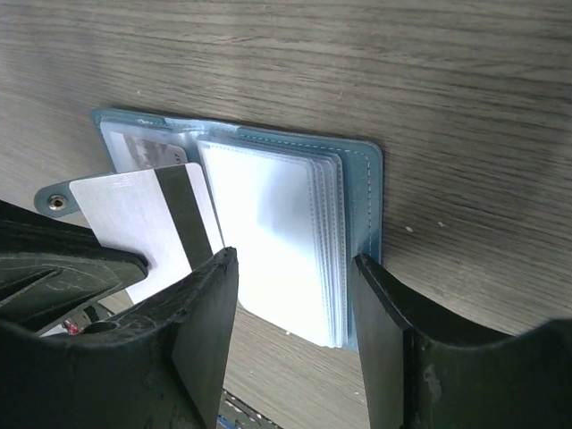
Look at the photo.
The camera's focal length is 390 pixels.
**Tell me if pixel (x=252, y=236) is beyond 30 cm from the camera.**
no

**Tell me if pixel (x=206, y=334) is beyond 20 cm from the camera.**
no

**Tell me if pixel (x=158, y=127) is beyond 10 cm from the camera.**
yes

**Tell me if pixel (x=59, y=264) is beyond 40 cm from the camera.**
no

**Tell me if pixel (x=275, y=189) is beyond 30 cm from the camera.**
no

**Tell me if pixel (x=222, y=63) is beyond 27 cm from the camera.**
no

